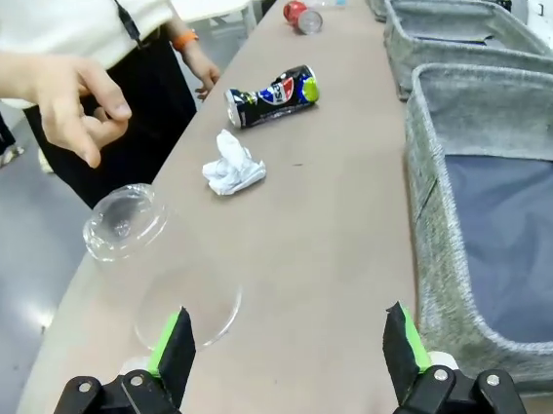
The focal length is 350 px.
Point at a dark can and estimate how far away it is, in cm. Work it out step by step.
Location: (295, 91)
Edge pixels: (228, 112), (316, 82)
Size in the image = √((316 - 228)² + (112 - 82)²) = 93 px
Actual size ≈ 11.4 cm
Distance = focal length · actual size / size in the image = 350 · 11.4 / 93 = 42.9 cm
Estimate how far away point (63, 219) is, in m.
1.962
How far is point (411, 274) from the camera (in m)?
0.255
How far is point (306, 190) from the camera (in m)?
0.339
